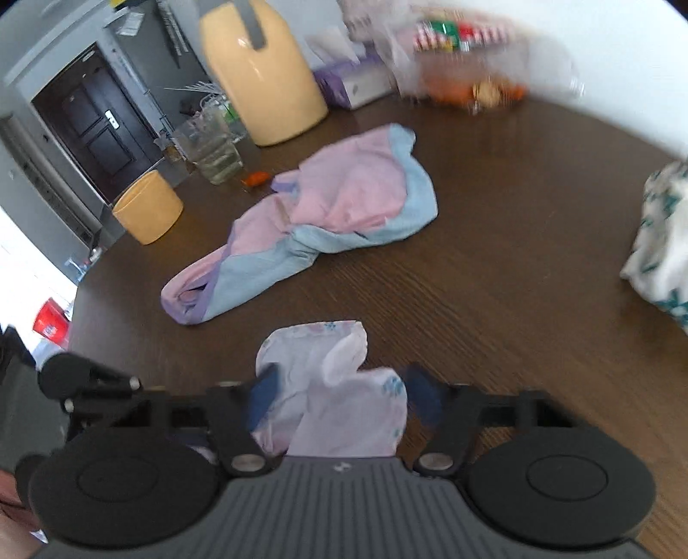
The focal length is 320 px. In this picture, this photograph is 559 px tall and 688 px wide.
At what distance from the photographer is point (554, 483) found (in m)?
0.042

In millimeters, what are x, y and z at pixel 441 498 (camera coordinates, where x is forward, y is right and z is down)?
(45, 17, 36)

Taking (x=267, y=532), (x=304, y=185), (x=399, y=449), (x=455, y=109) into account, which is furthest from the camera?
(x=455, y=109)

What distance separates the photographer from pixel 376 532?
0.126 ft

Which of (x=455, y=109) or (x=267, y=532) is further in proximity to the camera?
(x=455, y=109)

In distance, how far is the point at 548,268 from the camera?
0.196 m

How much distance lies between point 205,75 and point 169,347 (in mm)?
2768

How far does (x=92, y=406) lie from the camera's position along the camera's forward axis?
6.10 inches

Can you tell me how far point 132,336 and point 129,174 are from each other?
433.9cm

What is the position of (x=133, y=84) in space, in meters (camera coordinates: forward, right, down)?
(2.603, -2.528, -2.462)

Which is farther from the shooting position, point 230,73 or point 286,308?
point 230,73

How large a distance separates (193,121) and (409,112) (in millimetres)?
324

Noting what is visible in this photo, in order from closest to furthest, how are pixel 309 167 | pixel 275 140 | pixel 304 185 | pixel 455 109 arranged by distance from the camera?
pixel 304 185, pixel 309 167, pixel 455 109, pixel 275 140

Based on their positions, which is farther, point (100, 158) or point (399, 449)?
point (100, 158)

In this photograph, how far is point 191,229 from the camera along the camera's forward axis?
1.327ft

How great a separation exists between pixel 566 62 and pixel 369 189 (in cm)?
26.3

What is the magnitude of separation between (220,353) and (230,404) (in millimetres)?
192

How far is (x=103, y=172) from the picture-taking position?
314.7 cm

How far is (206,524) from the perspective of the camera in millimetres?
37

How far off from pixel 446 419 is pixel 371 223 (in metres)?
0.198

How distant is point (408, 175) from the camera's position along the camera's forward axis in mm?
265

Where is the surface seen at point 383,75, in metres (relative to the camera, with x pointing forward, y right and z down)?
(0.432, 0.064, -0.348)

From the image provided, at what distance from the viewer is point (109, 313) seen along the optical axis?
0.372 metres
